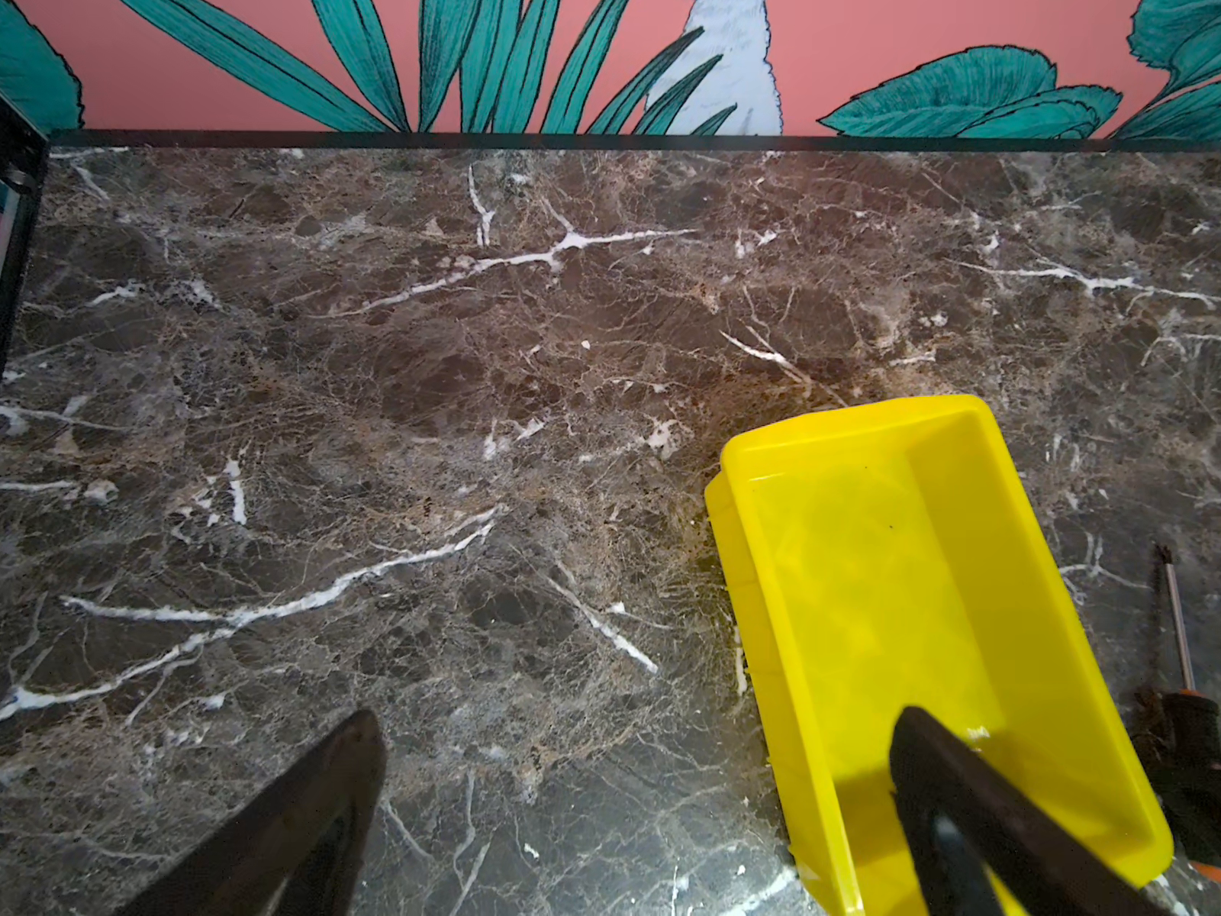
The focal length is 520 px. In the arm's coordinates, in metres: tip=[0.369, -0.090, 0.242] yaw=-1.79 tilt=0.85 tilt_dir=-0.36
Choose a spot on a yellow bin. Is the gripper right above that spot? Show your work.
Yellow bin: pixel (900, 599)
Going straight down, the gripper lands at: (569, 687)
Gap right in the image ≈ 0.219 m
Gap up in the image ≈ 0.048 m
Image right, in the arm's axes = (cos(yaw), sin(yaw)) = (cos(-1.79), sin(-1.79)) = (-0.217, -0.976)
Image up, in the arm's axes = (-sin(yaw), cos(yaw)) = (0.976, -0.217)
Move = gap right × image right + gap up × image up = 0.219 × (-0.217, -0.976) + 0.048 × (0.976, -0.217) = (-0.001, -0.224) m
Target = tip + move = (0.369, -0.090) + (-0.001, -0.224) = (0.368, -0.314) m
Distance to move = √((-0.001)² + (-0.224)²) = 0.224 m
Lined up (within 0.02 m)? 0.224 ≥ 0.02, so no
